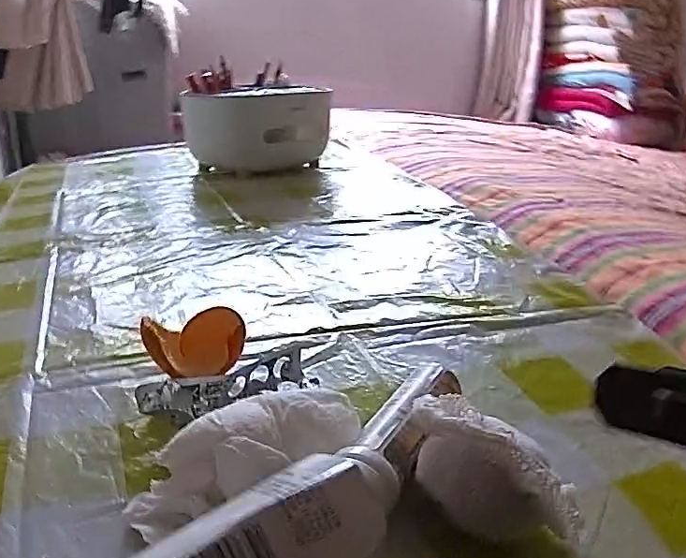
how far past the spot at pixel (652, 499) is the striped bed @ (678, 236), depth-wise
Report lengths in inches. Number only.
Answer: 18.4
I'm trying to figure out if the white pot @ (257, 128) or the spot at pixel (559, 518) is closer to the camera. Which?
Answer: spot at pixel (559, 518)
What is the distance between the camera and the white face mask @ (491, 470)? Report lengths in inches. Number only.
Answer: 7.2
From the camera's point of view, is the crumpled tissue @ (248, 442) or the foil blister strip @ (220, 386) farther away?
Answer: foil blister strip
